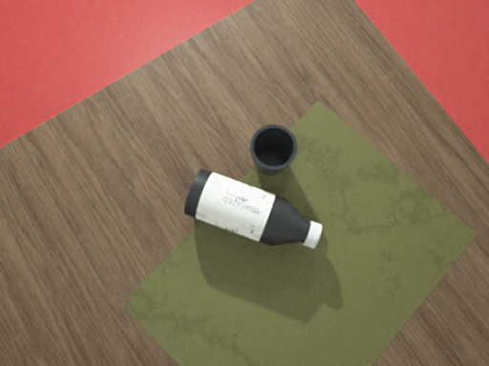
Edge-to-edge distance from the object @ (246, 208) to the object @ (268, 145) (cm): 2.2
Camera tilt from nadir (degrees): 12
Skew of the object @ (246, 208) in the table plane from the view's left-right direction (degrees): 20
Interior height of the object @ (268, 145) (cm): 6.0
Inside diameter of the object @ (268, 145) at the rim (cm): 4.7
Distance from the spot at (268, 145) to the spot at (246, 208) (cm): 10.6
